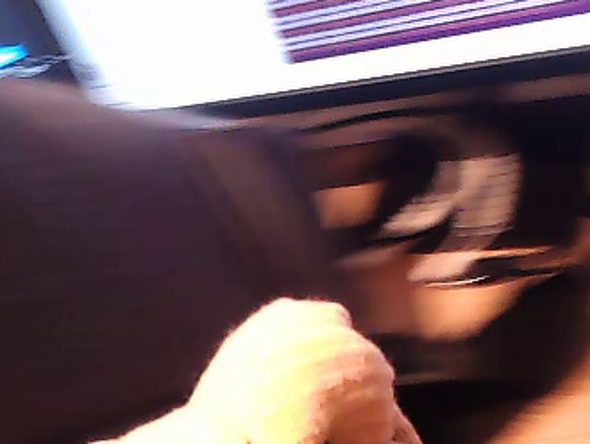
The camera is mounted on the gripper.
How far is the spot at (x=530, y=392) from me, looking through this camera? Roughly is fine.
approximately 46 centimeters

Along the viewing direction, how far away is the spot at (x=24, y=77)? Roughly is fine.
approximately 64 centimeters

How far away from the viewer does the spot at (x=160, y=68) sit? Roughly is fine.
approximately 62 centimeters

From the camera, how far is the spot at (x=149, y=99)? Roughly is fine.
approximately 64 centimeters

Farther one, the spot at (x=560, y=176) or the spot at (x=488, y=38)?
the spot at (x=560, y=176)

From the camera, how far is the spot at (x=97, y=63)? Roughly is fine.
approximately 64 centimeters

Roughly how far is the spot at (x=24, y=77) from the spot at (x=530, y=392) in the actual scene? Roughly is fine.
approximately 44 centimeters

